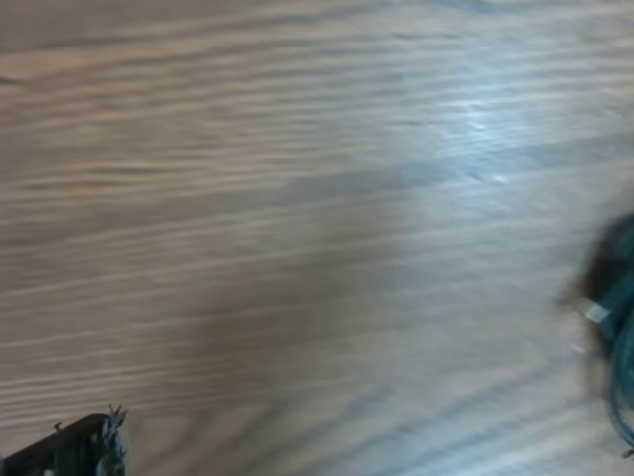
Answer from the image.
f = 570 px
**Tell me if the surface at x=476, y=388 is nearer to the camera than 30 centimetres.**
Yes.

**Estimate the distance from the camera to the surface at x=537, y=475. (in cm)**
23.5 centimetres.

**How far into the scene is the surface at x=612, y=410, counting from the camera in cm?**
22.9 centimetres.

**Give me the depth of the surface at x=61, y=162. (in cm)**
25.3 centimetres.

**So how far away from us is the surface at x=9, y=181 in this picture in cm?**
25.7 centimetres.

**Depth estimate for the surface at x=388, y=214, please. (in cm)**
23.7 centimetres.

**the depth at the surface at x=216, y=400 in cm?**
25.0 centimetres.

